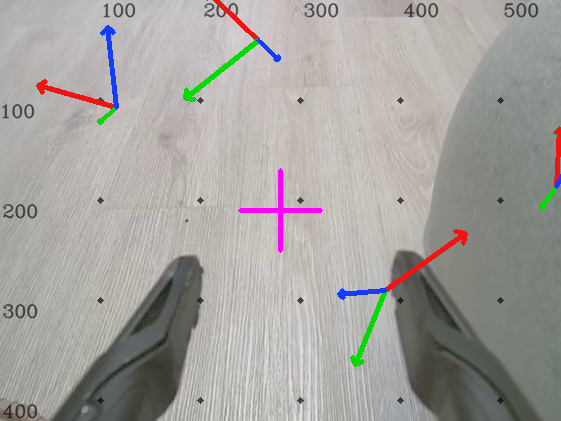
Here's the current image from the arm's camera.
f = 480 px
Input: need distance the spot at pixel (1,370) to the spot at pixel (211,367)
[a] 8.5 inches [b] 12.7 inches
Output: [a]
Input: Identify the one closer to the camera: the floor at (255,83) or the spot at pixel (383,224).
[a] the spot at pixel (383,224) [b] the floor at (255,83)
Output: [a]
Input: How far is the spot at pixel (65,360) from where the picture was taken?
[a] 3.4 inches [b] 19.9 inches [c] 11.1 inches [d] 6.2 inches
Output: [b]
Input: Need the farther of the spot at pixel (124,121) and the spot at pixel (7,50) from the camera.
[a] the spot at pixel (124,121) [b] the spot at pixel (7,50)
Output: [b]
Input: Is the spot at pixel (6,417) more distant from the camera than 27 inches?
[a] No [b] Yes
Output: [a]
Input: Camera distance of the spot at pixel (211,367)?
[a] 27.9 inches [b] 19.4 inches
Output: [b]
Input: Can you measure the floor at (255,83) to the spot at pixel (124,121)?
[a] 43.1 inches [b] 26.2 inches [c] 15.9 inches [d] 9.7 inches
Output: [d]
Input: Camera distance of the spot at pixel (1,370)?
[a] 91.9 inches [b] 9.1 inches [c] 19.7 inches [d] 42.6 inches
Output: [c]
